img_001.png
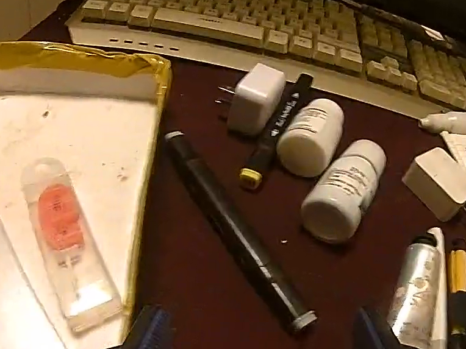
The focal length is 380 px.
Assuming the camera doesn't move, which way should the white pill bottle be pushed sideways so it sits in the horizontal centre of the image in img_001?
left
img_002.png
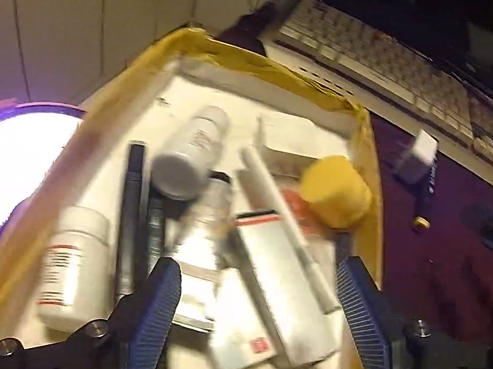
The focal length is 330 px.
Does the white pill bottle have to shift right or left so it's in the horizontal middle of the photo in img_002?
right
